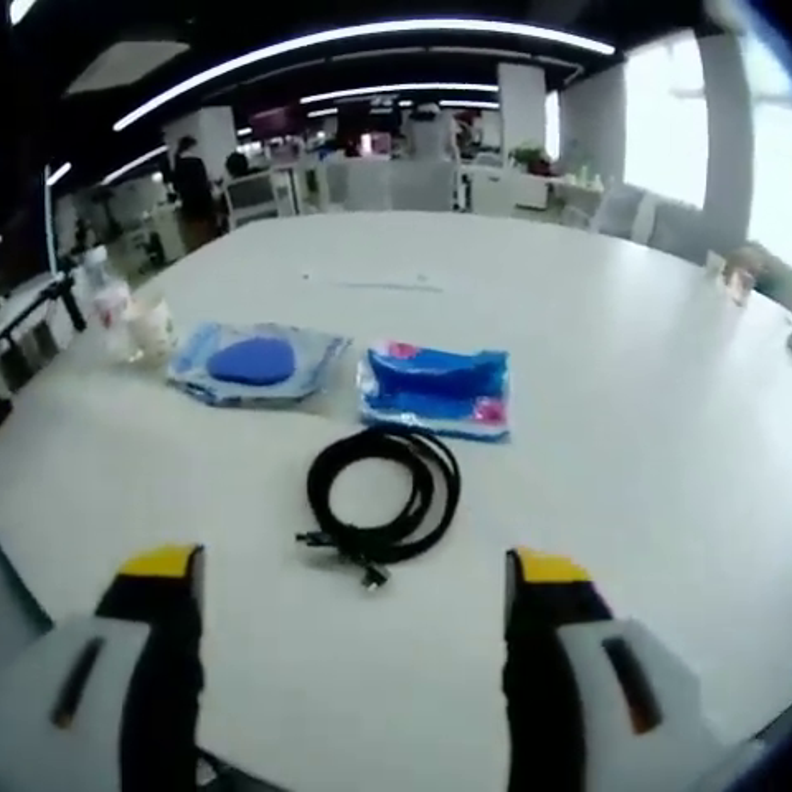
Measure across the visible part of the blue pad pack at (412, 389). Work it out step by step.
Actual span ≈ 13.6 cm
Edge pixels: (357, 385), (509, 397)
Span in the image = sqrt((509 - 357)^2 + (397 - 385)^2) = 152 px
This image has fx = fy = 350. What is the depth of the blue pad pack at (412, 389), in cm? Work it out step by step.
Depth = focal length * actual span / span in the image = 350 * 13.6 / 152 = 31.3 cm
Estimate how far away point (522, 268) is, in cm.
53.3
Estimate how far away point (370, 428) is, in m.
0.282
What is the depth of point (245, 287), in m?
0.585
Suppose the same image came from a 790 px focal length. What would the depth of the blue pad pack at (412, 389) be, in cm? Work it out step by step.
Depth = focal length * actual span / span in the image = 790 * 13.6 / 152 = 70.7 cm
